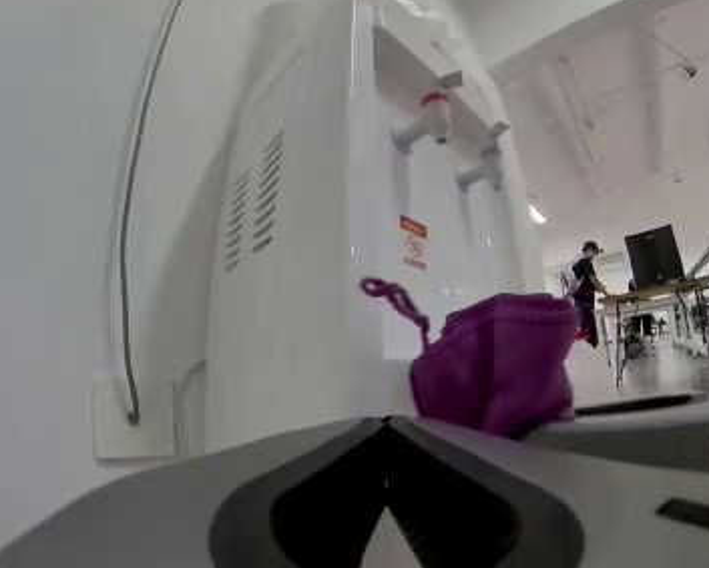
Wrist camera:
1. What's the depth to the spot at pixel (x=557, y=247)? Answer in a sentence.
Measured from the camera, the spot at pixel (x=557, y=247) is 5619 mm away.
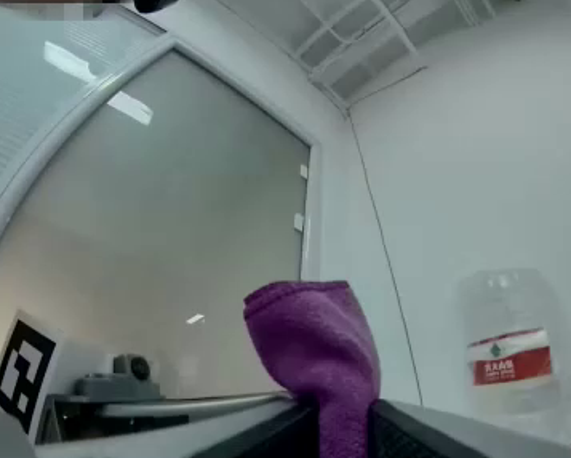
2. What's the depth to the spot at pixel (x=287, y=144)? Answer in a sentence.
Measured from the camera, the spot at pixel (x=287, y=144) is 1307 mm away.
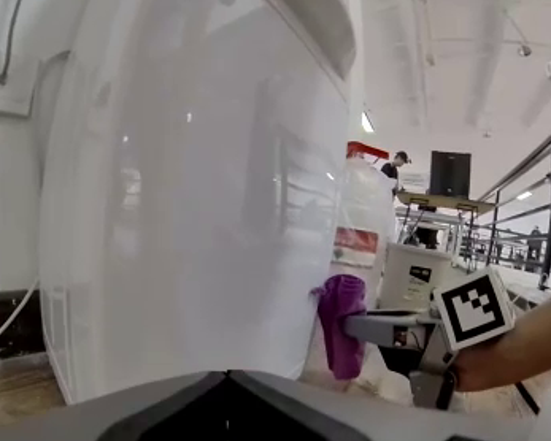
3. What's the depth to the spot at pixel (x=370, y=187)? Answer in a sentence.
Measured from the camera, the spot at pixel (x=370, y=187) is 671 mm away.
